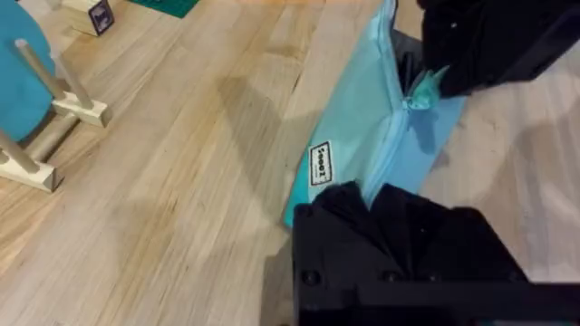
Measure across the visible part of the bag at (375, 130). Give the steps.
True size ≈ 9.1 cm
Edges: (327, 106), (434, 159)
Size in pixels = √((434 - 327)² + (159 - 106)²) = 119 px
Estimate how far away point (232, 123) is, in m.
0.305
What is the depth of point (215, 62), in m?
0.344
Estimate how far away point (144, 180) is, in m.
0.265
